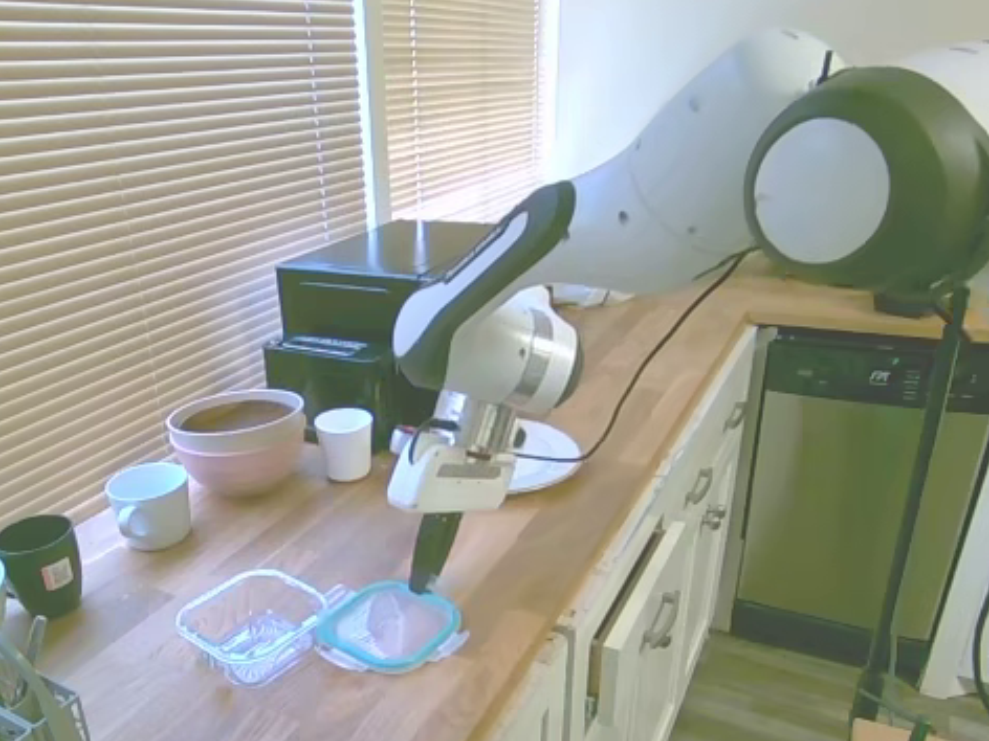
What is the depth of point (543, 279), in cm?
62.3
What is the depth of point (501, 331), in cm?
73.9
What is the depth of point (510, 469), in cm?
95.4
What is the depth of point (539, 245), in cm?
60.1
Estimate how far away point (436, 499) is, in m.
0.852
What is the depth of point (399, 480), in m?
0.824
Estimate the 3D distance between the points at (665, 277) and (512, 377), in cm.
19.5
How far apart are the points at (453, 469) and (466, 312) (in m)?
0.225
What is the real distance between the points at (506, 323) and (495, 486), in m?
0.254
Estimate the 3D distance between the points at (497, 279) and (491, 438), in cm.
24.7
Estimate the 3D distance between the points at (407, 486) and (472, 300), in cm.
22.1
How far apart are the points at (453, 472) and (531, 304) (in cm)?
19.0
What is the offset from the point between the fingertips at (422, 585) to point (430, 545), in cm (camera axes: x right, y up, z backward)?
0.8, 4.7, 2.5
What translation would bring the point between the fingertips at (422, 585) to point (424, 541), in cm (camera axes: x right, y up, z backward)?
0.1, 5.1, 2.1
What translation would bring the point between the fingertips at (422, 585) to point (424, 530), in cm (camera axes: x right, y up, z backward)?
0.1, 6.3, 2.3
